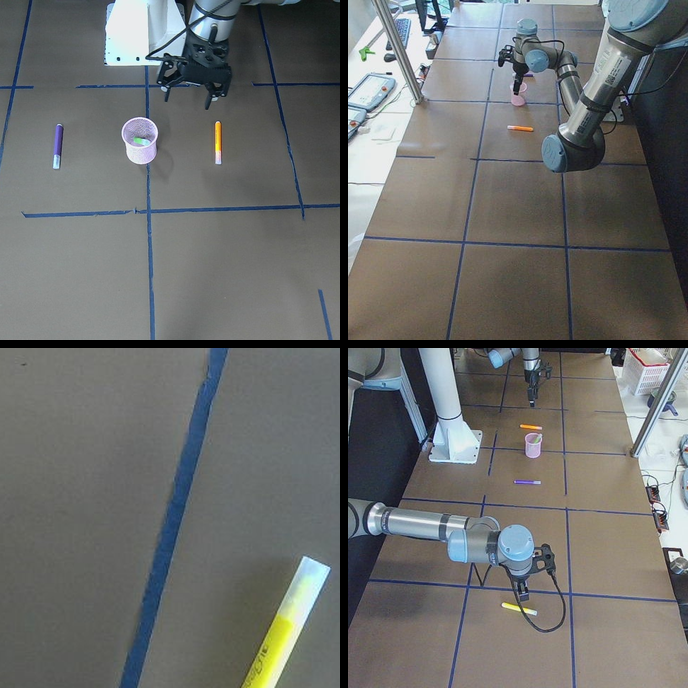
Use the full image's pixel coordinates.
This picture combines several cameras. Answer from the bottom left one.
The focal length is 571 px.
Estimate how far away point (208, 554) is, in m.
0.327
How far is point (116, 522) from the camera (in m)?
0.332
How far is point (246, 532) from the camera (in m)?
0.325
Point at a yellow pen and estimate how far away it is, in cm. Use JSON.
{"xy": [266, 686], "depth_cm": 31.2}
